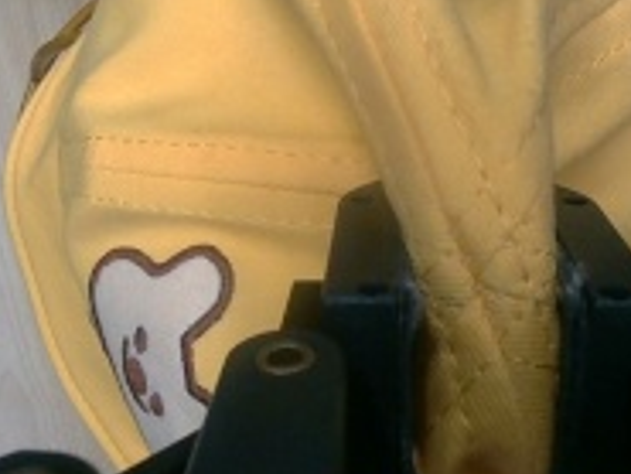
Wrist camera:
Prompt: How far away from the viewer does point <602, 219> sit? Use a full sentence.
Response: From the look of it, point <602, 219> is 9.5 centimeters from the camera.

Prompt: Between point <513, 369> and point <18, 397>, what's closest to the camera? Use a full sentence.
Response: Between point <513, 369> and point <18, 397>, the one that comes first in depth is point <513, 369>.

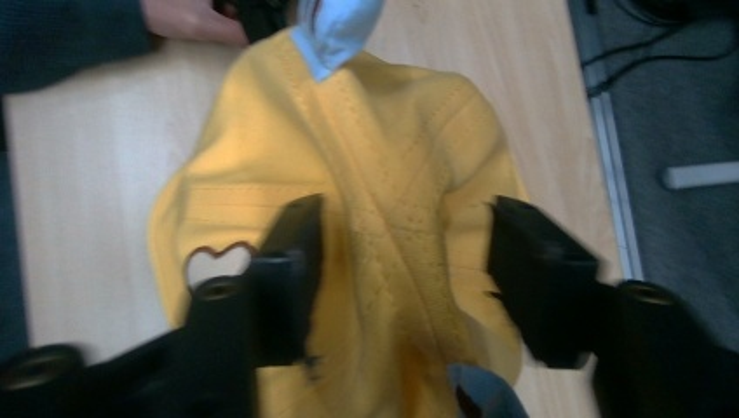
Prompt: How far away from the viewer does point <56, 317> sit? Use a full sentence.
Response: From the look of it, point <56, 317> is 32.0 centimeters from the camera.

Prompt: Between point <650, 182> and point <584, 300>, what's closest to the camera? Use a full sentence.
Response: Between point <650, 182> and point <584, 300>, the one that comes first in depth is point <584, 300>.

